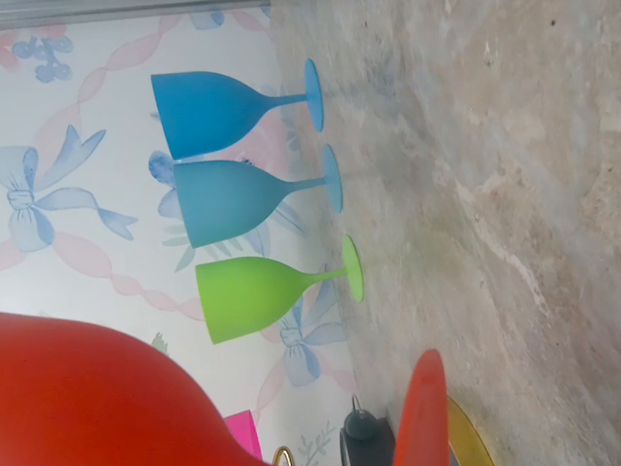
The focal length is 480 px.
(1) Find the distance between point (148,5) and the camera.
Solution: 79.0 cm
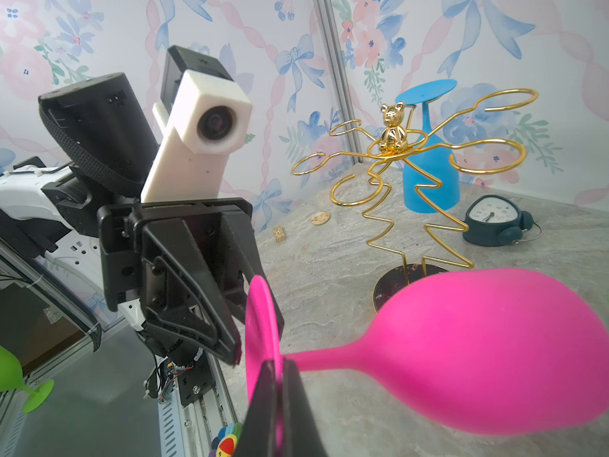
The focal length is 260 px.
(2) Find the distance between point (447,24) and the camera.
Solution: 57.0 cm
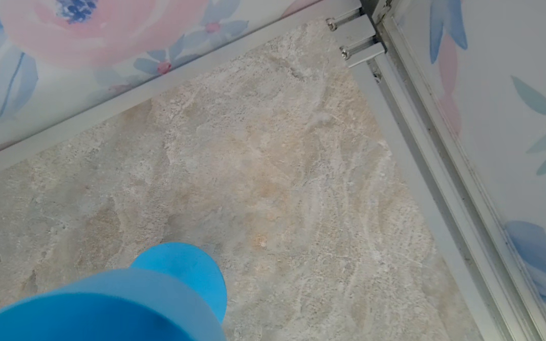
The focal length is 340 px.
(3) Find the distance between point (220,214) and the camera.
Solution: 29.2 cm
